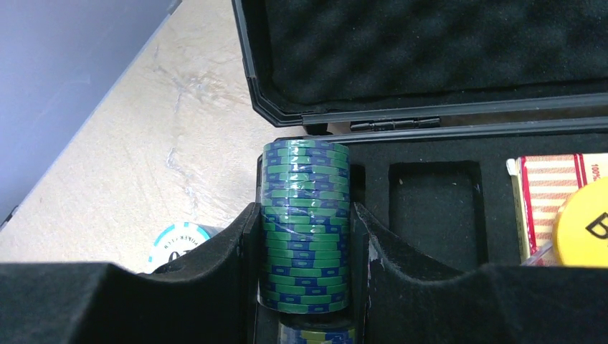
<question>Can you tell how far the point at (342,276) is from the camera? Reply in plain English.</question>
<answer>In this image, the depth of the point at (342,276) is roughly 125 millimetres.</answer>
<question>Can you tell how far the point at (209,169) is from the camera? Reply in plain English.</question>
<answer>In this image, the depth of the point at (209,169) is roughly 240 millimetres.</answer>
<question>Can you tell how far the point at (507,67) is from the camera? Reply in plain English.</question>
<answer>In this image, the depth of the point at (507,67) is roughly 145 millimetres.</answer>
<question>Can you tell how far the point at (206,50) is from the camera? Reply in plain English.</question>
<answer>In this image, the depth of the point at (206,50) is roughly 269 millimetres.</answer>
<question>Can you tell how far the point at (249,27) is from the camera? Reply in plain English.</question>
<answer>In this image, the depth of the point at (249,27) is roughly 152 millimetres.</answer>
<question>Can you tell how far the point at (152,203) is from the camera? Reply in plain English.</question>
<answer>In this image, the depth of the point at (152,203) is roughly 249 millimetres.</answer>
